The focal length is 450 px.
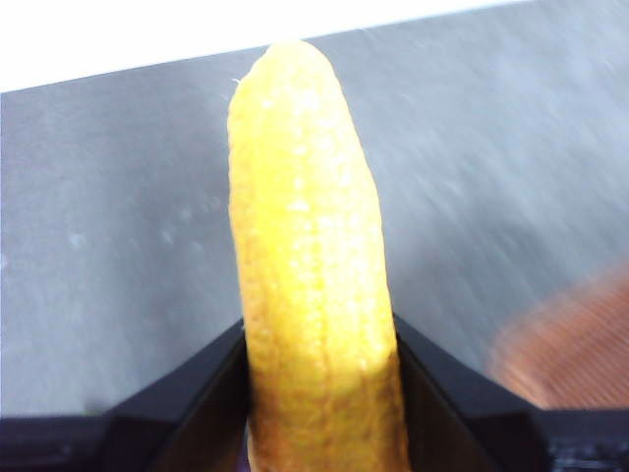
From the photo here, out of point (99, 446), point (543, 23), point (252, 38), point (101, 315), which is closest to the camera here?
point (99, 446)

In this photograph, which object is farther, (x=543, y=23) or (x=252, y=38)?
(x=543, y=23)

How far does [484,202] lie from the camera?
1.803 ft

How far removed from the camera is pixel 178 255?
0.452 m

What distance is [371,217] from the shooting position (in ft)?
0.359

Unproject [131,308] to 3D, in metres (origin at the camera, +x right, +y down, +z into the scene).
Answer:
(-0.179, 0.067, 0.421)

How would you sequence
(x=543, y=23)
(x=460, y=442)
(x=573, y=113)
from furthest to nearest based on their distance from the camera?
(x=543, y=23) > (x=573, y=113) > (x=460, y=442)

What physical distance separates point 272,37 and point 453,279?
0.386m

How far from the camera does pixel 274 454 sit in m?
0.107

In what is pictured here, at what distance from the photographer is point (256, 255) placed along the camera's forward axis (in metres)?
0.105

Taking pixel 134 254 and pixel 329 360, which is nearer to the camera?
pixel 329 360

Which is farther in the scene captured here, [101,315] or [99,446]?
[101,315]

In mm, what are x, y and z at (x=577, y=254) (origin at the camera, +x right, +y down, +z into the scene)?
(306, 21, 538)

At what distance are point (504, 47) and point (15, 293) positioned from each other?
27.90 inches

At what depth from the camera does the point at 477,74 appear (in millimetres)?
648

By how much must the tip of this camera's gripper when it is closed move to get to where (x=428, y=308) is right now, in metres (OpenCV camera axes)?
(0.114, 0.049, 0.341)

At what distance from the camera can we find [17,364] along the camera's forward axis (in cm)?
38.4

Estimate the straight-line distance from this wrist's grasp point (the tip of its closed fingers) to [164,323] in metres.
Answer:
0.328

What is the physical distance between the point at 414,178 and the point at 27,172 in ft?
1.396

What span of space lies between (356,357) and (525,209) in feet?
1.694

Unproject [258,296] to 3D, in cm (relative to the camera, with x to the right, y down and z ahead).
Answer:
(-1.5, 1.4, 10.5)

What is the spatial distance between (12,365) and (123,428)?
1.301ft

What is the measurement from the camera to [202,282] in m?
0.445

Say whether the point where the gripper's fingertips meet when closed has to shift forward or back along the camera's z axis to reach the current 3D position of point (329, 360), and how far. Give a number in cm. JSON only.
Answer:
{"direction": "back", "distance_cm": 3.0}

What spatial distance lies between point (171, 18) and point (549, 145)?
1.654 ft

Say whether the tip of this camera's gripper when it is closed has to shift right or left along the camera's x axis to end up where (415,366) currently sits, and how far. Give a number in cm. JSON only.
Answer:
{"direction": "right", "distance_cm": 2.3}

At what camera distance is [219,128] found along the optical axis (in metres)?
0.530
